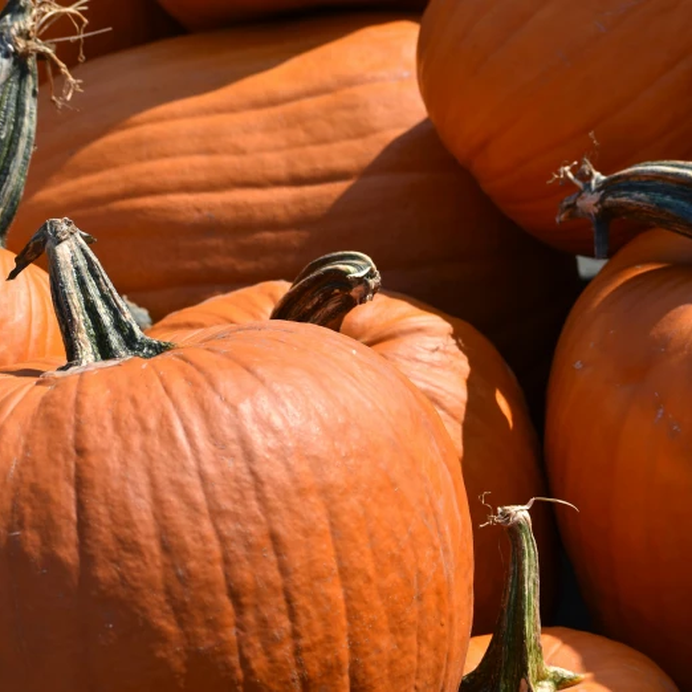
<question>Let me know the depth of the pumpkin at (287, 176). Use a full sentence.</question>
<answer>The depth of the pumpkin at (287, 176) is 111.2 centimeters.</answer>
